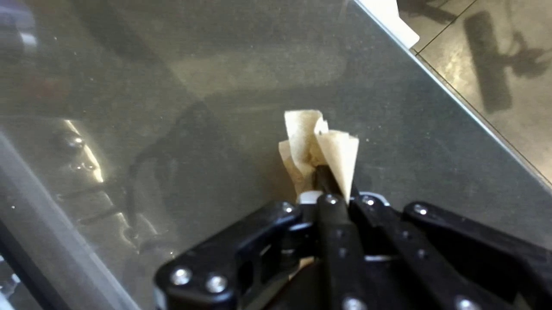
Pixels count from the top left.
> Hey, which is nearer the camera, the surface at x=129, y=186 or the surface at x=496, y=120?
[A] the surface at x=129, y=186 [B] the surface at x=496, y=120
A
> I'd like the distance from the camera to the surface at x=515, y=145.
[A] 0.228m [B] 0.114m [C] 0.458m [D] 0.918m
D
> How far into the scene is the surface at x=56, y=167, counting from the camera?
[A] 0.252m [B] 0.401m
A
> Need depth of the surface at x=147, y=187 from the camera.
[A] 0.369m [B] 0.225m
B
